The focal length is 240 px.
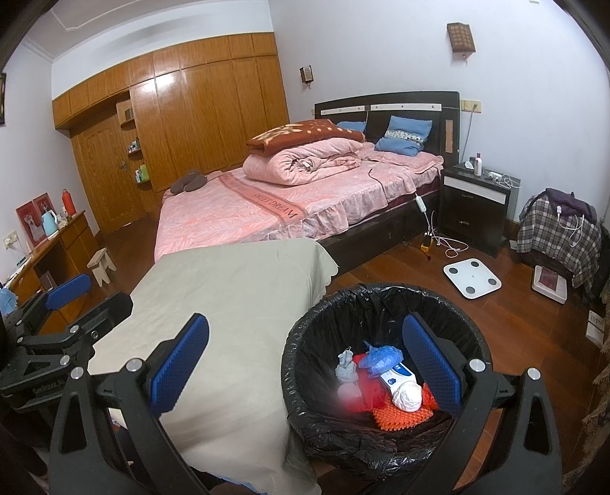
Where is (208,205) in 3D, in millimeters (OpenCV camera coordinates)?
(-589, -258, 1356)

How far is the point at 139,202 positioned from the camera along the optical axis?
3045 mm

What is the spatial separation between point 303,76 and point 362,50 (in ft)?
3.468

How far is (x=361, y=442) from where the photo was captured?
20.9cm

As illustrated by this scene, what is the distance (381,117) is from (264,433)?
231.2 centimetres

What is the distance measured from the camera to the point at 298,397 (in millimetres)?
269

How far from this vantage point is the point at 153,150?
8.441 ft

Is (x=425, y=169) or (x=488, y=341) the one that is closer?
(x=488, y=341)

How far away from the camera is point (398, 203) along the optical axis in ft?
4.434

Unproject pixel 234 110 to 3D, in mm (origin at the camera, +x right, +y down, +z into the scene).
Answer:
(-1033, -1997, 2924)

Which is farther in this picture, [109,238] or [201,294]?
[109,238]

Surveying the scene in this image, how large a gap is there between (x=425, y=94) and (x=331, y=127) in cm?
90.4

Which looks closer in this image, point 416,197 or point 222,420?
point 222,420

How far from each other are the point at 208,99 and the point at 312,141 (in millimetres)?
2421

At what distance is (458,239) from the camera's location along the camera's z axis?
1372 millimetres

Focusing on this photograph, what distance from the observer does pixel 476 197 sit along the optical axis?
1.136 metres

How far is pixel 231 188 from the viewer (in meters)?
1.602

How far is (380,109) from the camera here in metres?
1.851

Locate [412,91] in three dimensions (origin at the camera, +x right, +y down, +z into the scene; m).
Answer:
(0.892, -1.306, 1.504)

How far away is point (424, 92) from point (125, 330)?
2226 millimetres

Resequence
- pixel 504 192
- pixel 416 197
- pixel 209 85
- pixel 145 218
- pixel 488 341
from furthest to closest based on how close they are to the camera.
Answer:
pixel 145 218 → pixel 209 85 → pixel 416 197 → pixel 504 192 → pixel 488 341

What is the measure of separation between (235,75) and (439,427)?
3902 millimetres

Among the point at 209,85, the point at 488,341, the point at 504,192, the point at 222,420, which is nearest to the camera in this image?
the point at 222,420
